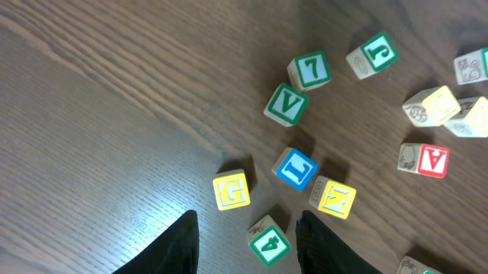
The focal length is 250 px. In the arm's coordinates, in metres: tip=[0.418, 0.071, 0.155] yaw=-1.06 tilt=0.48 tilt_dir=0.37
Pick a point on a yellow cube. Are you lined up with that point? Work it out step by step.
Yellow cube: at (231, 189)
Where the gripper would land: (233, 177)
Error right in the picture ≈ -0.002 m
Error up in the picture ≈ -0.012 m
Picture right, in the arm's axes = (cos(yaw), sin(yaw)) = (cos(-1.06), sin(-1.06)) = (0.489, -0.872)
Picture up, in the arm's axes = (-sin(yaw), cos(yaw)) = (0.872, 0.489)
Move = error right × picture right + error up × picture up = -0.002 × (0.489, -0.872) + (-0.012) × (0.872, 0.489) = (-0.011, -0.004) m
New position = tip + move = (0.418, 0.071) + (-0.011, -0.004) = (0.407, 0.067) m
Length of the move = √((-0.011)² + (-0.004)²) = 0.012 m
Lined up (within 0.02 m)? 0.012 < 0.02, so yes
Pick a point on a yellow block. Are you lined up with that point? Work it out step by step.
Yellow block: at (339, 193)
Where the gripper would land: (233, 177)
Error right in the picture ≈ 0.099 m
Error up in the picture ≈ -0.015 m
Picture right, in the arm's axes = (cos(yaw), sin(yaw)) = (cos(-1.06), sin(-1.06)) = (0.489, -0.872)
Picture up, in the arm's axes = (-sin(yaw), cos(yaw)) = (0.872, 0.489)
Move = error right × picture right + error up × picture up = 0.099 × (0.489, -0.872) + (-0.015) × (0.872, 0.489) = (0.035, -0.094) m
New position = tip + move = (0.418, 0.071) + (0.035, -0.094) = (0.453, -0.023) m
Length of the move = √(0.035² + (-0.094)²) = 0.100 m
Lined up (within 0.02 m)? 0.100 ≥ 0.02, so no
